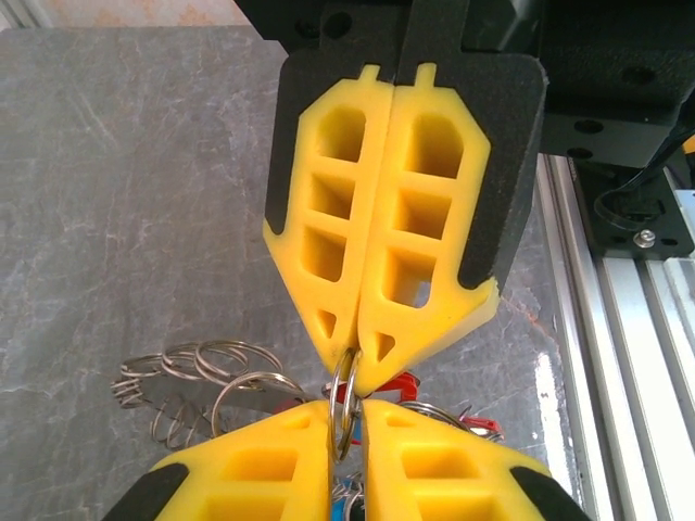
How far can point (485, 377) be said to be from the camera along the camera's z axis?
0.274m

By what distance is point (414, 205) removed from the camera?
84mm

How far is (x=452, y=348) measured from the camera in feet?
0.940

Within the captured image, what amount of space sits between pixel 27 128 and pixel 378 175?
1.782ft

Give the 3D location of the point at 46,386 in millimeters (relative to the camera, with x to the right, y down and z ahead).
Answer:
(-206, 87, 294)

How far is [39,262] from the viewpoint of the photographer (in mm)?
359

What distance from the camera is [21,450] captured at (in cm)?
27.0

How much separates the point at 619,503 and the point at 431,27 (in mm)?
274

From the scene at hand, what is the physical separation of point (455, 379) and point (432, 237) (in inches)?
8.21

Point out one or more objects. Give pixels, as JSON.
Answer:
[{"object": "red-tagged key", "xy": [404, 385]}, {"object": "thin silver metal keyring", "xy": [345, 393]}]

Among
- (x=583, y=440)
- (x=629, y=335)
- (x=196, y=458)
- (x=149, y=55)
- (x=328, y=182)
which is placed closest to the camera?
(x=196, y=458)

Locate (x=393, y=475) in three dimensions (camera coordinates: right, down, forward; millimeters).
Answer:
(8, 31, 62)

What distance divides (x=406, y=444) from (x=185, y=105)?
0.486 m

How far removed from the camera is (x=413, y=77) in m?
0.076

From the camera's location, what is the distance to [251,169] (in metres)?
0.404

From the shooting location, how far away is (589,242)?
1.068ft

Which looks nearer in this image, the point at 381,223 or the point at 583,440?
the point at 381,223

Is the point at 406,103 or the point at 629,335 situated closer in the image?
the point at 406,103
